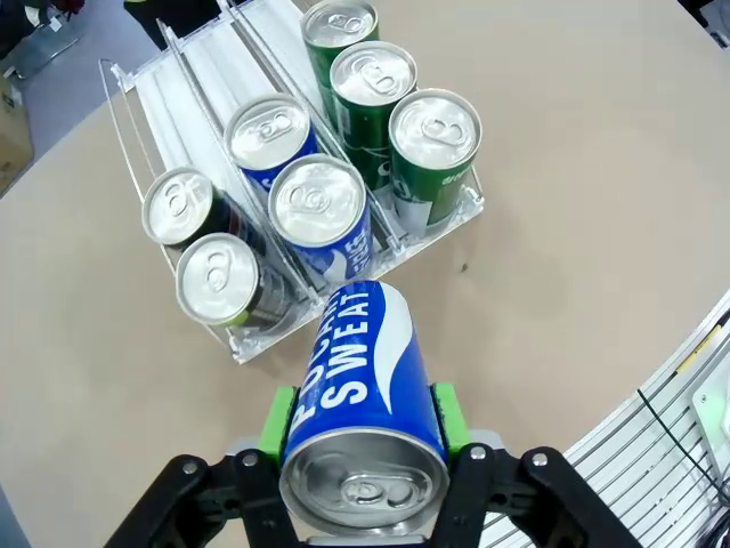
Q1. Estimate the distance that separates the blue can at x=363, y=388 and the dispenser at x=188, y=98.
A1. about 40.7 cm

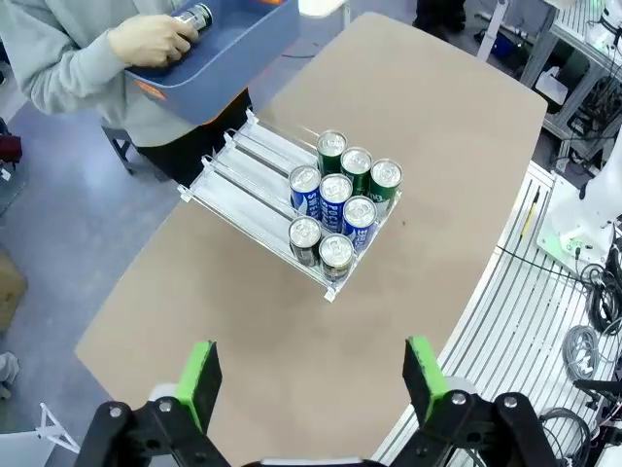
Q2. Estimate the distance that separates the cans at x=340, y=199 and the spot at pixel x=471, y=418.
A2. about 45.7 cm

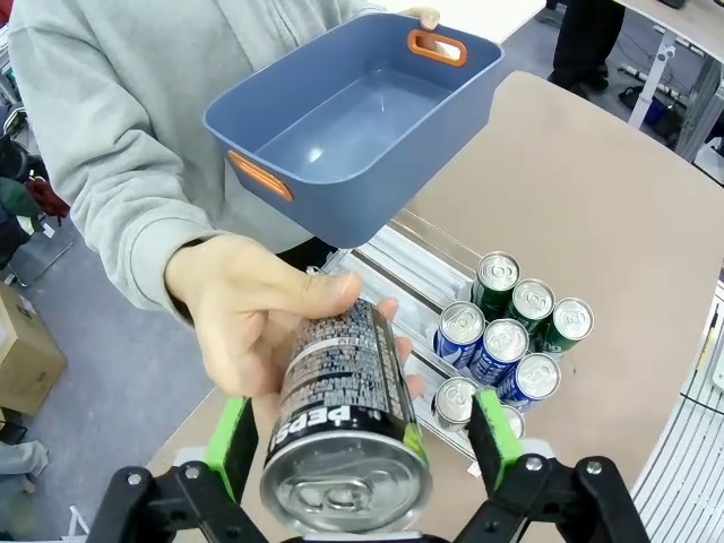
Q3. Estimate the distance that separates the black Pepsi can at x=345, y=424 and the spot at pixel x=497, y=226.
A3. about 60.4 cm

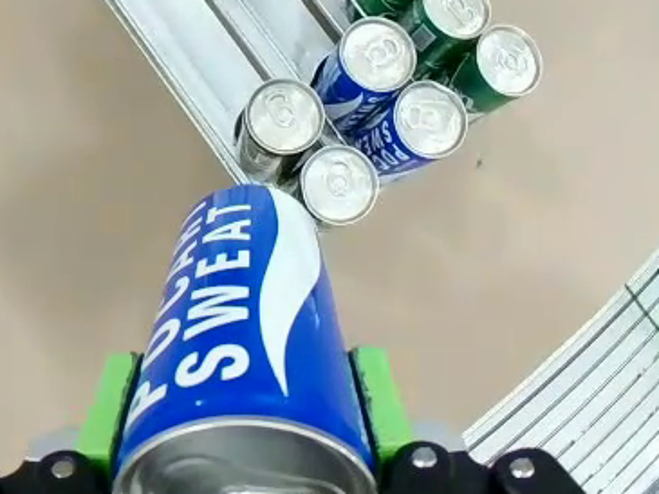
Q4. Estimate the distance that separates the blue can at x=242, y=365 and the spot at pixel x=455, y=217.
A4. about 47.3 cm

